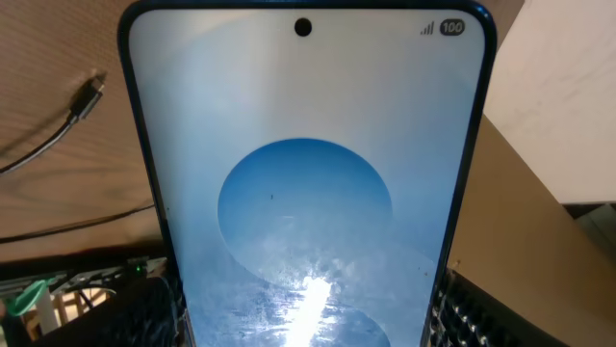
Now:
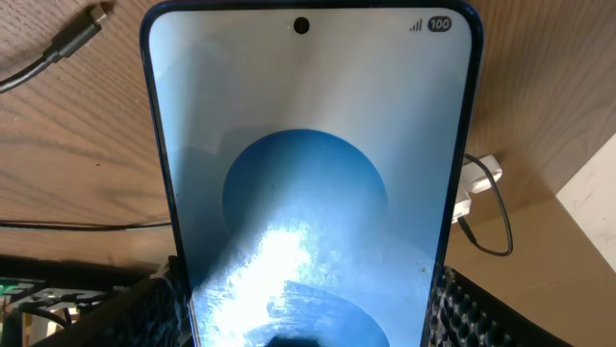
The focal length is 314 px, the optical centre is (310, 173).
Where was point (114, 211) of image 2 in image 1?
[118, 204]
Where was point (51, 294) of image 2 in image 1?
[82, 277]
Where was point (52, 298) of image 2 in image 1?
[83, 280]
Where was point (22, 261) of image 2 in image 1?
[51, 259]
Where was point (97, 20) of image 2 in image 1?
[99, 90]
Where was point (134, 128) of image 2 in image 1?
[128, 144]
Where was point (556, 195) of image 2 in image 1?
hidden
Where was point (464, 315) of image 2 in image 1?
on the gripper
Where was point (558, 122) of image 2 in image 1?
hidden
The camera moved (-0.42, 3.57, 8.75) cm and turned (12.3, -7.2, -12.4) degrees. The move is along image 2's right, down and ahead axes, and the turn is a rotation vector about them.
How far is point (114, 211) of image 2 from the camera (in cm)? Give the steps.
Match in image 1: (118, 204)
Lens distortion: small
Without the rotation = (118, 204) rotated by (-12.3, 7.2, 12.4) degrees = (155, 232)
Shift in x = 155 - 114 = 41 px
Pixels from centre = 155 - 310 = -155 px
Depth = (focal length * move right - pixels from centre * move ahead) / shift = (314 * (-0.42) - (-155) * 8.75) / 41 = (-131.88 - (-1356.25)) / 41 = 1224.37 / 41 = 29.9 cm
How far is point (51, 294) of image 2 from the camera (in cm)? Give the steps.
Match in image 1: (82, 277)
Lens distortion: small
Without the rotation = (82, 277) rotated by (-12.3, 7.2, 12.4) degrees = (99, 296)
Shift in x = 99 - 51 = 48 px
Pixels from centre = 99 - 310 = -211 px
Depth = (focal length * move right - pixels from centre * move ahead) / shift = (314 * (-0.42) - (-211) * 8.75) / 48 = (-131.88 - (-1846.25)) / 48 = 1714.37 / 48 = 35.7 cm
